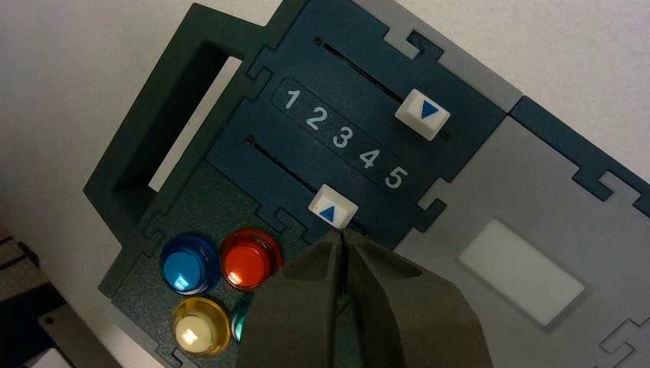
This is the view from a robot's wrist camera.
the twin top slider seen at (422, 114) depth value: 13 centimetres
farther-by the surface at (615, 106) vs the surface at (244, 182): 5 centimetres
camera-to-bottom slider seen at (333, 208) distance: 14 centimetres
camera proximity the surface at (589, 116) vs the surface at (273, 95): the surface at (273, 95)
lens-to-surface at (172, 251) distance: 16 centimetres
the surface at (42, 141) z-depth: 28 centimetres
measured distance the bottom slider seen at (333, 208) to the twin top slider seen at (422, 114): 5 centimetres
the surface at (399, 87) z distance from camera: 14 centimetres
